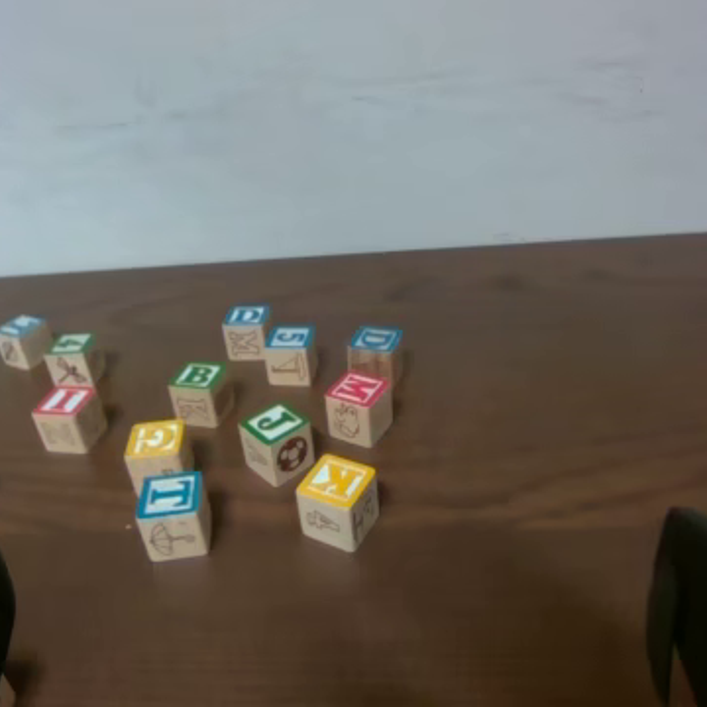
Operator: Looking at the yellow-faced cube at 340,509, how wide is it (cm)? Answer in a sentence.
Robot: I'd estimate 4.3 centimetres.
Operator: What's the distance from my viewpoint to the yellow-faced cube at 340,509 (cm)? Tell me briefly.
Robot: Depth: 29.7 centimetres.
